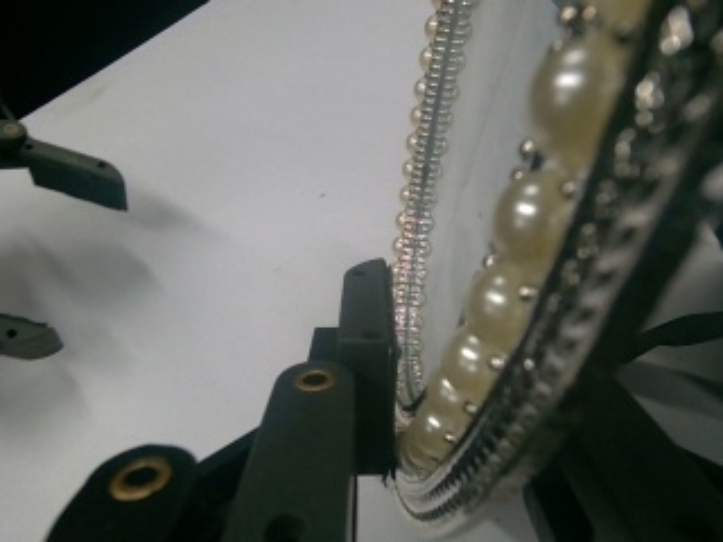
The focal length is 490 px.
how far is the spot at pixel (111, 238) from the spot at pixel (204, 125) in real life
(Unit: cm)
9.2 cm

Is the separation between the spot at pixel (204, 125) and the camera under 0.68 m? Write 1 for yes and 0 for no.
1

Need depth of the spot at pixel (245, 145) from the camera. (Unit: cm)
27.3 cm

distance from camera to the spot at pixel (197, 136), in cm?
29.5 cm

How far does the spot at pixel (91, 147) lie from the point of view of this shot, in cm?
32.0 cm

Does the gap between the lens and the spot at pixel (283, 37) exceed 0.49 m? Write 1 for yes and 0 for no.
0

